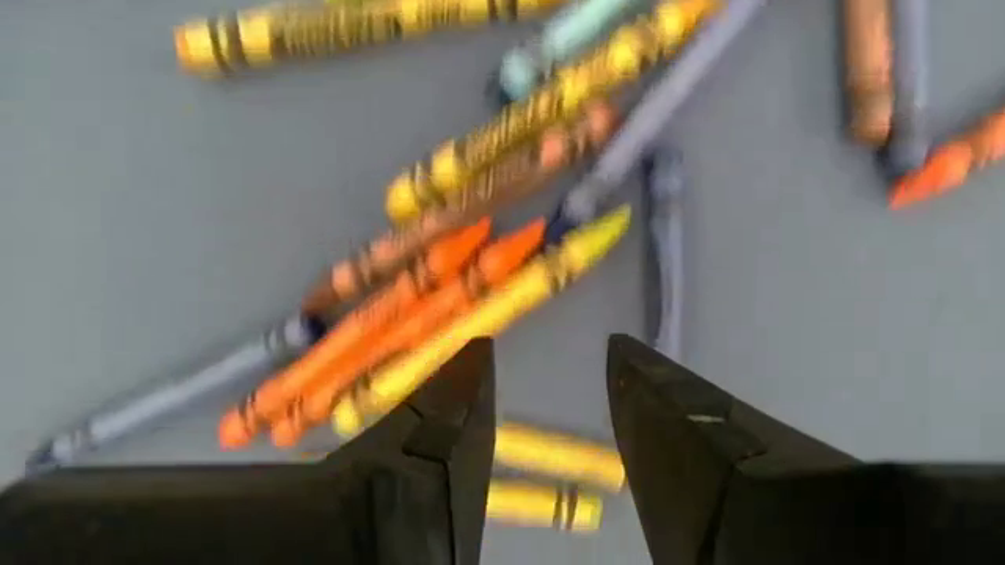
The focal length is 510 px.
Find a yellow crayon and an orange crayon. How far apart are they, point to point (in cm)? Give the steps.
Yellow crayon: at (573, 256), depth ≈ 13.0 cm
Orange crayon: at (437, 267), depth ≈ 12.9 cm
Gap in the image plane ≈ 3.5 cm
Depth gap = 13.0 − 12.9 = 0.1 cm
Straight-line distance = √(gap in the image plane² + depth gap²) = √(3.5² + 0.1²) = 3.5 cm
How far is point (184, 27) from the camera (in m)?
0.11
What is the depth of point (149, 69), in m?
0.12
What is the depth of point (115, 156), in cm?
12.0
